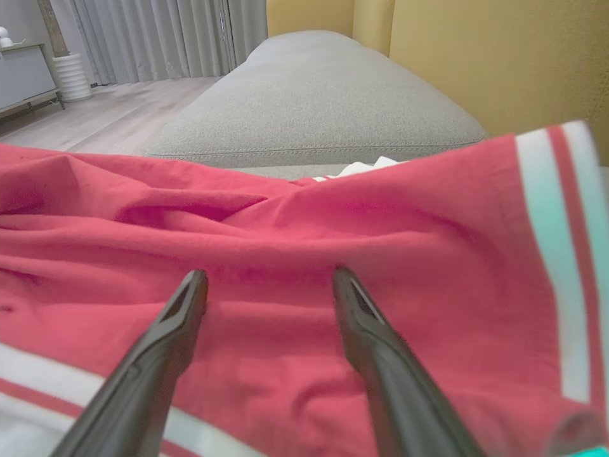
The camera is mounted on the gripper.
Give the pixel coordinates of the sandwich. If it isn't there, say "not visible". not visible
